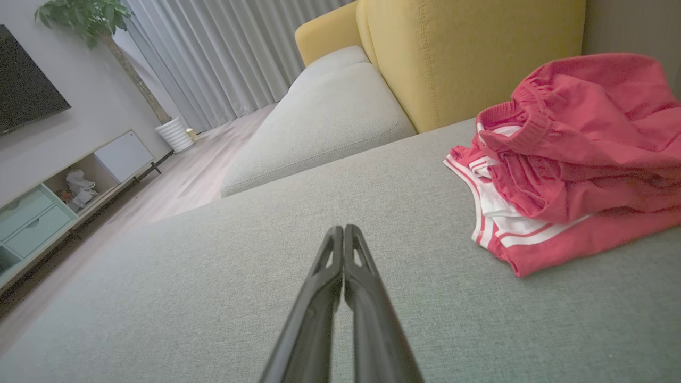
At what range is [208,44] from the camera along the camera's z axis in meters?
3.318

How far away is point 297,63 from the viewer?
136.05 inches

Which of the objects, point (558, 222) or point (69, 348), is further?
point (69, 348)

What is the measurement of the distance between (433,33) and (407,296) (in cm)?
47.6

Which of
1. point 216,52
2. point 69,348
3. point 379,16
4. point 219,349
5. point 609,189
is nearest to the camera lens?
point 609,189

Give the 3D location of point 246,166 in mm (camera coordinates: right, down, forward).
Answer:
(-265, -128, 732)

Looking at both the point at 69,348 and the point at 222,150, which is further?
the point at 222,150

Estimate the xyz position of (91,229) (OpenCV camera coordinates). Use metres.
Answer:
(-2.050, 0.142, 2.082)

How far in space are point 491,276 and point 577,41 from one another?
54.3cm

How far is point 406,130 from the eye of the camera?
2.119ft

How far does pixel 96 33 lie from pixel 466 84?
12.625 ft

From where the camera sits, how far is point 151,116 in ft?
10.357

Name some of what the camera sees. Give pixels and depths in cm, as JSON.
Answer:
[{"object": "TV cabinet", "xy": [48, 213], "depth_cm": 173.0}, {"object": "garment", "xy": [574, 159], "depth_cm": 18.5}, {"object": "potted plant", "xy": [176, 133], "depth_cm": 320.1}]

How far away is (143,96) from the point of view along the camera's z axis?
118.72 inches

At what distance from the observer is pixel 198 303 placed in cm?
29.6

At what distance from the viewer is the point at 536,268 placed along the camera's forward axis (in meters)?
0.187

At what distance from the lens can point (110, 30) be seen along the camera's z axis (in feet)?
8.463

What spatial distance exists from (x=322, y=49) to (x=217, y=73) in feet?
5.938
